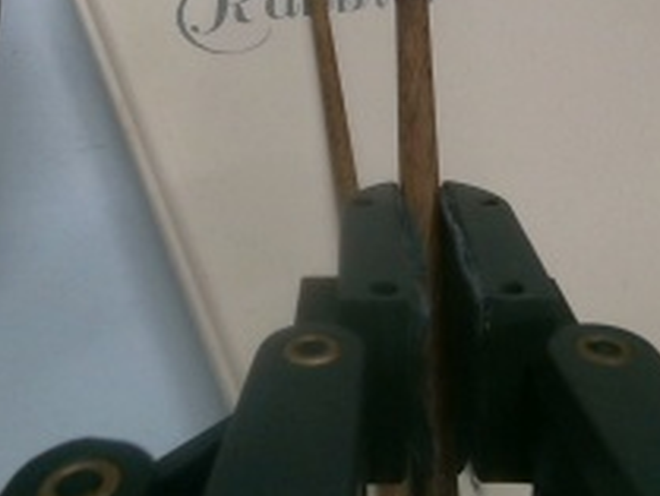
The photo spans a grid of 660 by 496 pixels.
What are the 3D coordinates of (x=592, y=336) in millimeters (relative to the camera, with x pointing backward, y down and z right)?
(-74, 9, 28)

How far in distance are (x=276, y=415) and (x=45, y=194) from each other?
129 mm

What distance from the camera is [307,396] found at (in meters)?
0.065

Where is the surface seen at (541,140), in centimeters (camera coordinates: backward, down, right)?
(-22.7, -3.6, 7.1)

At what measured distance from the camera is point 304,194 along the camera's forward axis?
19.1 centimetres

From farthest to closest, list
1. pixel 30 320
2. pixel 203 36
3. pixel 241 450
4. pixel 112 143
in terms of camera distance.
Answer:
pixel 203 36, pixel 112 143, pixel 30 320, pixel 241 450

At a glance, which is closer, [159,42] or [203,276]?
[203,276]

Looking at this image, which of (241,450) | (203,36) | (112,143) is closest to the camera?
(241,450)

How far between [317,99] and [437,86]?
0.143ft

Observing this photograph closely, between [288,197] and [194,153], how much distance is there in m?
0.028

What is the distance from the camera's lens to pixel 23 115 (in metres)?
0.178

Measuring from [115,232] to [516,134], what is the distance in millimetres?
132

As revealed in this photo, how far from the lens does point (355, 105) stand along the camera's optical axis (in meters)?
0.210

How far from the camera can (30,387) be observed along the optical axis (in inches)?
5.95

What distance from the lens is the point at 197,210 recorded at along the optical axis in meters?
0.179

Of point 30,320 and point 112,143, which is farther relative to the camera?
point 112,143

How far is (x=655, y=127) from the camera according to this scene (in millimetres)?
247

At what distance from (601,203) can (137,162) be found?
0.482 ft

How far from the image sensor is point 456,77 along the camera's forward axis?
0.228m

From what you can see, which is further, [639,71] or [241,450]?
[639,71]

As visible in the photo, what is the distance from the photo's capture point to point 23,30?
18.9cm

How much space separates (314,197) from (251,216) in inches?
0.76

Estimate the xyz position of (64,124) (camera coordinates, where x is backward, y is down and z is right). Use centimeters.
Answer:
(-18.1, -3.3, -7.0)
